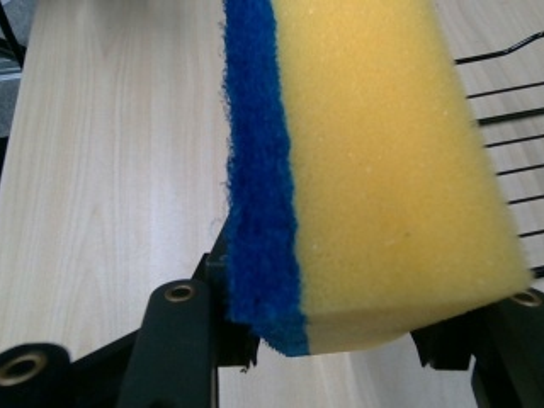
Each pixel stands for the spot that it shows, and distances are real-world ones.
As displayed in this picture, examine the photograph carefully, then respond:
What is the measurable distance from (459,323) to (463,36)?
28.4 centimetres

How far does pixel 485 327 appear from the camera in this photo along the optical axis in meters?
0.066

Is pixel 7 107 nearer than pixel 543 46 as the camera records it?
No

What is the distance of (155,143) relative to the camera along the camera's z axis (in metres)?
0.269

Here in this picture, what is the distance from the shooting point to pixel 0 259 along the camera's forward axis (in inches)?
9.57

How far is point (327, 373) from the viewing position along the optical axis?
0.640ft

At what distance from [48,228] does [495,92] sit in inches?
12.69

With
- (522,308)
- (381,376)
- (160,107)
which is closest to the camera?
(522,308)

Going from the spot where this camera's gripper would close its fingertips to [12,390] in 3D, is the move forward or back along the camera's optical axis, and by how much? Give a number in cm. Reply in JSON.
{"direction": "back", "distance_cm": 5.8}

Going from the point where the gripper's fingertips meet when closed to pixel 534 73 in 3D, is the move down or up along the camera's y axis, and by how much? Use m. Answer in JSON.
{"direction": "up", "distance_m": 0.102}

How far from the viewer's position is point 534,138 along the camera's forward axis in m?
0.238

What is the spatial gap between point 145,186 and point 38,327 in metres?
0.104

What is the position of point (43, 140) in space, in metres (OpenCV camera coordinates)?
(-0.168, -0.047, 0.281)

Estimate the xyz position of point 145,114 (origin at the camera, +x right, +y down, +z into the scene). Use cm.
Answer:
(-9.4, -6.7, 28.1)

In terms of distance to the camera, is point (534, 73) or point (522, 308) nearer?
point (522, 308)

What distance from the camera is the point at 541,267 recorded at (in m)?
0.203

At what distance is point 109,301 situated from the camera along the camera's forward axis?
8.83 inches

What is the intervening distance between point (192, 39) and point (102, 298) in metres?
0.213

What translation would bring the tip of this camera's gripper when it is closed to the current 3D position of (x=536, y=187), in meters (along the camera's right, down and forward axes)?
(0.152, -0.017, 0.112)

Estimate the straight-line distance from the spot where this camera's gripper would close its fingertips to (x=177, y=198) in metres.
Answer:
0.158

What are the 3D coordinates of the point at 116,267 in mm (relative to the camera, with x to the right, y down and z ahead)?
(-96, 39, 233)

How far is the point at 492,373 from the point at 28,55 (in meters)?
0.388

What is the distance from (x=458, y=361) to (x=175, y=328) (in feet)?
0.194

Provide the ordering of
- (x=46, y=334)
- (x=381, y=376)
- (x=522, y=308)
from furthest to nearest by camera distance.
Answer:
(x=46, y=334), (x=381, y=376), (x=522, y=308)

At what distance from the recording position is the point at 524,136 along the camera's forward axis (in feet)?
0.783

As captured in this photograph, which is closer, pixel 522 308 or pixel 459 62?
pixel 522 308

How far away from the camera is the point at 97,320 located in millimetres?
221
